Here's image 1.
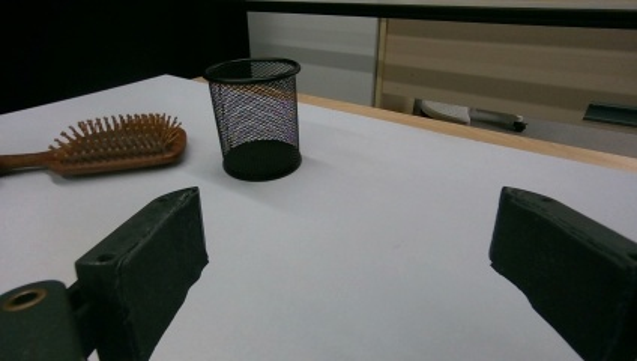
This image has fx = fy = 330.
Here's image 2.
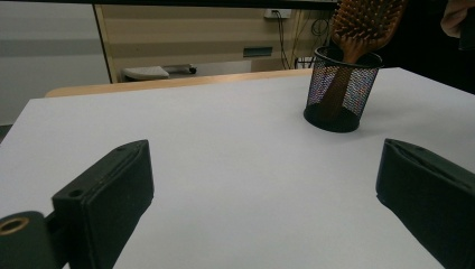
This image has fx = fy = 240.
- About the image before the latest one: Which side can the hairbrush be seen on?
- left
